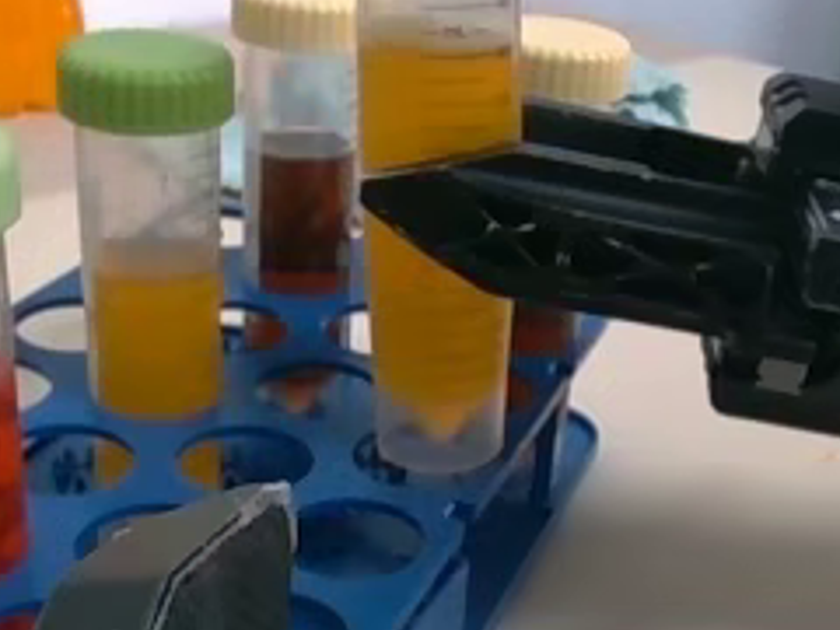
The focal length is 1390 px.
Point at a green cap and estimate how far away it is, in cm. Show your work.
Pixel: (148, 85)
Edge pixels: (61, 82), (232, 82)
Span in pixels = 232 - 61 = 171 px
Real span ~ 3.2 cm
Depth = focal length * real span / span in pixels = 1390 * 3.2 / 171 = 26.0 cm
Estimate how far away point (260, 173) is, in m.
0.34
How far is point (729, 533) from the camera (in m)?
0.35
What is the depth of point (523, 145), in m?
0.24
